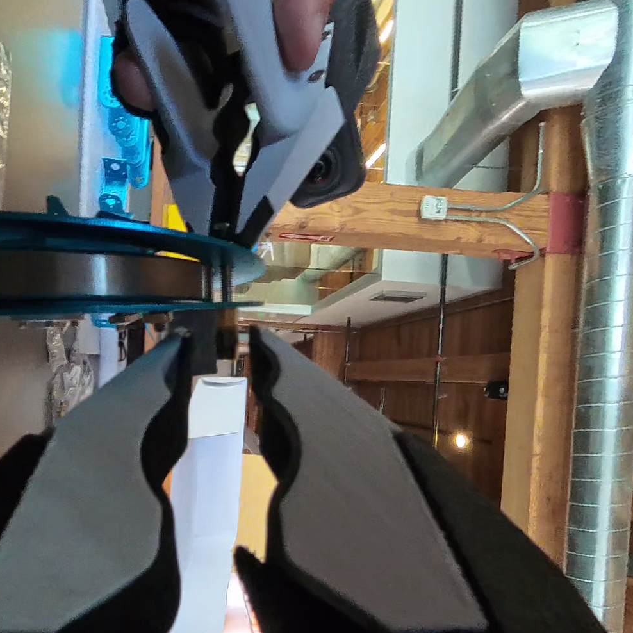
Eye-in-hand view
<question>How far is the spot at pixel (218,525) from me, looking through this camera in millimetres?</question>
<answer>776</answer>
<question>Is the brass standoff near (228,334) farther from the camera than the turntable near (11,235)?</question>
<answer>Yes.</answer>
<question>How far away does the spot at pixel (515,159) sit from the point where this was shot in millimetres?</question>
<answer>4233</answer>
<question>what depth is the spot at pixel (496,500) at
Answer in millimetres.</question>
<answer>4398</answer>
<question>Find the depth of the white box near (211,468). Answer in millimetres.</question>
<answer>765</answer>
<question>How far off is the spot at pixel (540,104) from whoever took this picture in millimetres?</question>
<answer>3144</answer>
<question>Camera-wise, the spot at pixel (215,411) or the spot at pixel (184,418), which is closer?</question>
<answer>spot at pixel (184,418)</answer>
